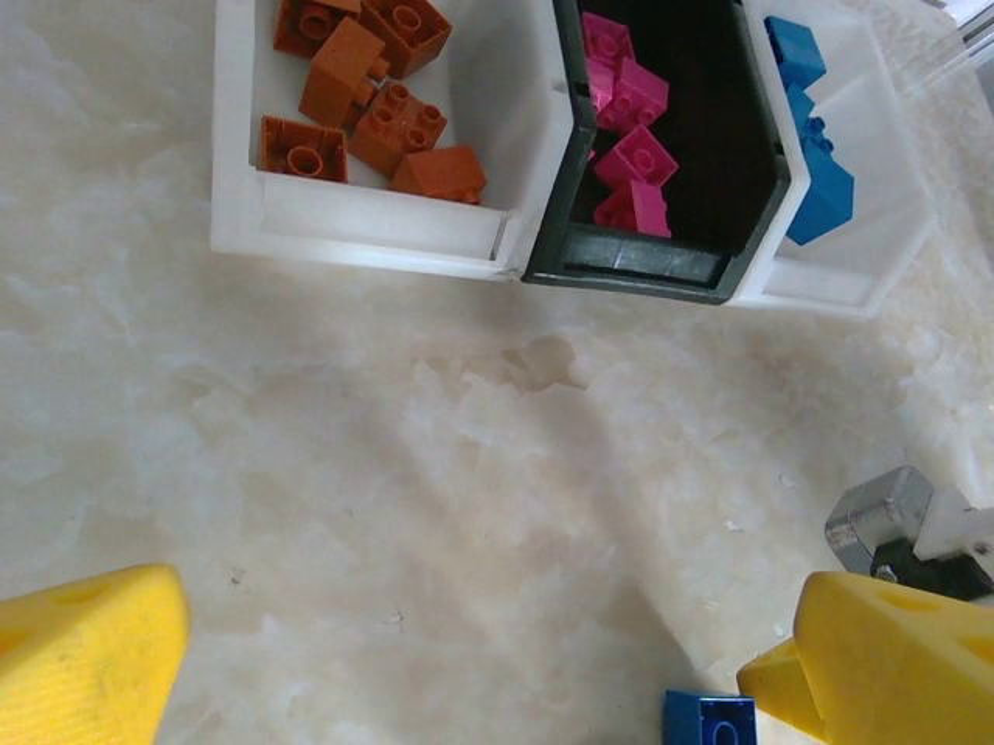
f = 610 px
How far off is the black tray at pixel (x=699, y=204) from the fingertips in each gripper direction? I need it in cm.
Right: 10.9cm, up: 1.4cm, forward: 25.8cm.

What side-to-side motion aligns the claw with the blue lego at pixel (x=707, y=722)? I need it in cm.
Right: 8.8cm.

In the direction the gripper is pointing, how far off is the white tray at pixel (x=870, y=233)? I need it in cm.
Approximately 29.1cm.

How far to the side of the end effector does the white tray at pixel (x=870, y=233) lie? I need it in cm.
Right: 22.4cm.

fingertips to the blue lego at pixel (x=707, y=722), forward component along the gripper's axis only? I need it in cm.
Approximately 9.1cm.

In the eye-in-hand camera, how far vertically is the blue lego at pixel (x=707, y=722) from the gripper's approach line? I need it in cm.
Down: 16.3cm.

